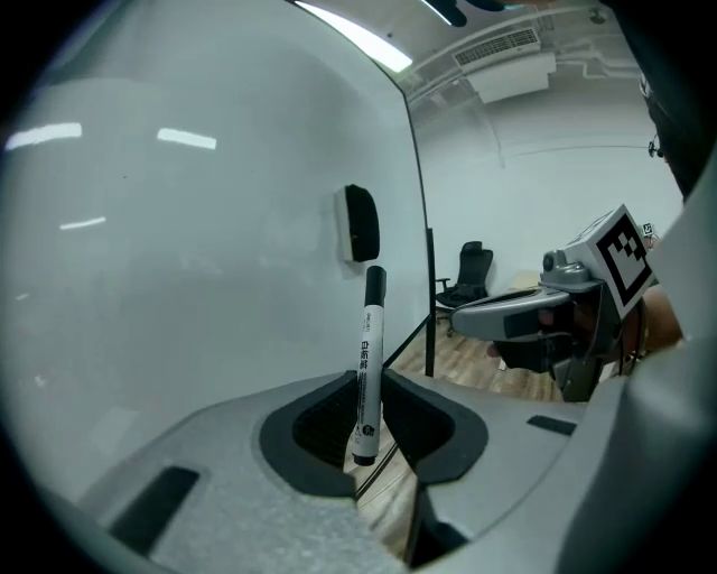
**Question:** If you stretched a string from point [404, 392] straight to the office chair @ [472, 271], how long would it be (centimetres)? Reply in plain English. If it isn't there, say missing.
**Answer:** A string stretched from point [404, 392] to the office chair @ [472, 271] would measure 226.3 cm.

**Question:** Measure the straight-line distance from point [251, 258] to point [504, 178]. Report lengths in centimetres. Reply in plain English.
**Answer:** Straight-line distance, point [251, 258] to point [504, 178]: 252.2 cm.

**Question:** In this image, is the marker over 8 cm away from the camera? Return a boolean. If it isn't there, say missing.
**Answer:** true

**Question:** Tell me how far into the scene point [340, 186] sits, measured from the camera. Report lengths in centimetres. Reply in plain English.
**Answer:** From the viewpoint of this photo, point [340, 186] is 23.9 cm away.

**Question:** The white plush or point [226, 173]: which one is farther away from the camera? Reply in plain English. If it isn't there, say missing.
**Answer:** missing

